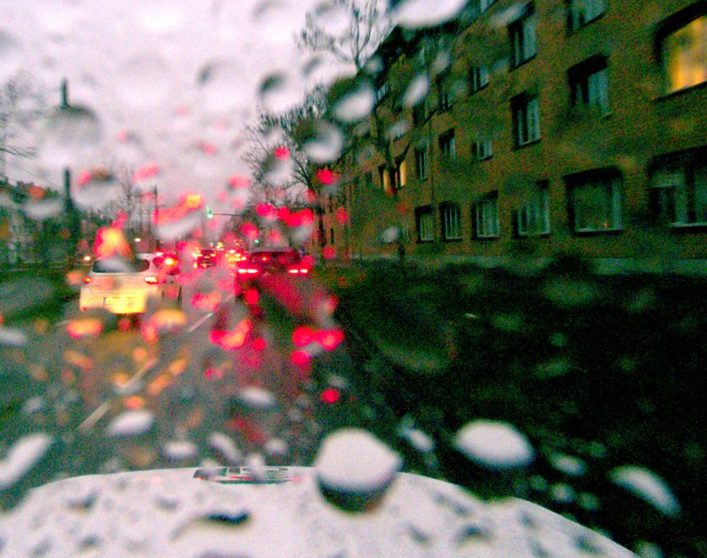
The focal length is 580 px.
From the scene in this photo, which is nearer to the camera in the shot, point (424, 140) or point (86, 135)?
point (86, 135)

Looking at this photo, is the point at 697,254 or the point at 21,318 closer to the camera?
the point at 21,318

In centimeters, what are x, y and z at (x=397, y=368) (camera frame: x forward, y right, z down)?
(712, 43, 102)

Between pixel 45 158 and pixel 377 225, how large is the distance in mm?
30025

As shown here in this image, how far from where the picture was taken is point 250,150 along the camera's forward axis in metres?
29.6

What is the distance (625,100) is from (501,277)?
20.3 ft

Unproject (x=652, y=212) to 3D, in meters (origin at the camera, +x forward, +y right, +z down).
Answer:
(18.19, 8.00, -1.88)

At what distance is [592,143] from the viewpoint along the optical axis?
66.6 feet

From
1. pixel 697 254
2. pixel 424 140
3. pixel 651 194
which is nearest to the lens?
pixel 697 254

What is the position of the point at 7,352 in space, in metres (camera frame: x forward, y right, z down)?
(7.97, -5.24, 1.13)

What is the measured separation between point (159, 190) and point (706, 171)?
47156mm

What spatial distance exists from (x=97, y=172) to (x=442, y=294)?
68.2 feet

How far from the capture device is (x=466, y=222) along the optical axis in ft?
94.8

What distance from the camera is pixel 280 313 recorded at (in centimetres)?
1318

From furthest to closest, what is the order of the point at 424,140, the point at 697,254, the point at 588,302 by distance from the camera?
the point at 424,140 → the point at 697,254 → the point at 588,302

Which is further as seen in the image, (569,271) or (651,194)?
(569,271)

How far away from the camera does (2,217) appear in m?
15.5

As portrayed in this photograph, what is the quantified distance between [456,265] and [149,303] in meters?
21.1

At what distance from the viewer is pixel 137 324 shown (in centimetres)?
1072

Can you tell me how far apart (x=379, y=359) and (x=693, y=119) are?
42.3 ft

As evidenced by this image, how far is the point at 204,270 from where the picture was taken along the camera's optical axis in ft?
41.7

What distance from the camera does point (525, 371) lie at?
6.35 metres

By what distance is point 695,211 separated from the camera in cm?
1892
